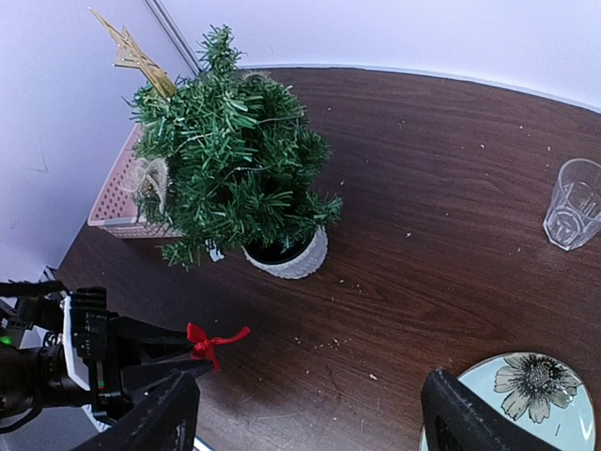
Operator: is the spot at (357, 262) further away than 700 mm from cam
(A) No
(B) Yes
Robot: A
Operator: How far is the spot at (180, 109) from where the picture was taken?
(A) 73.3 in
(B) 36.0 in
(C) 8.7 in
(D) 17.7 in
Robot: C
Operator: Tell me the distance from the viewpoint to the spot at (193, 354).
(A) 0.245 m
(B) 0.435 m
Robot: A
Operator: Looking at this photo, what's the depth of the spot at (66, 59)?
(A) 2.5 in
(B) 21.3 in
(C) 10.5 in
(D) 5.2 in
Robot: B
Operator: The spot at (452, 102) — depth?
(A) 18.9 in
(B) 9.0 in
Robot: A
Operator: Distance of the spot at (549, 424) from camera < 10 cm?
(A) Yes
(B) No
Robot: B
